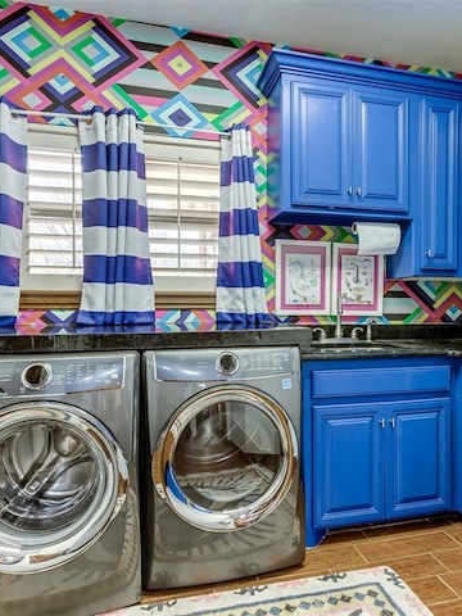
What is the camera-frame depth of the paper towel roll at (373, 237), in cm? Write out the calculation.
Edges: (352, 232), (401, 232)
Actual span parallel to the image plane ≈ 27.7 cm
Apparent span = 401 - 352 = 49 px
Focal length ≈ 450 px
Depth = focal length · actual span / apparent span = 450 · 27.7 / 49 = 254.4 cm
